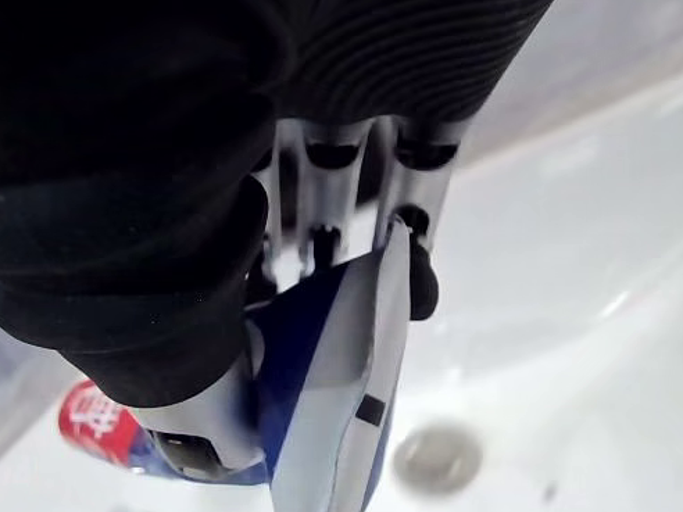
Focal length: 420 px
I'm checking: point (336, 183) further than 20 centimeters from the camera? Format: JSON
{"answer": false}
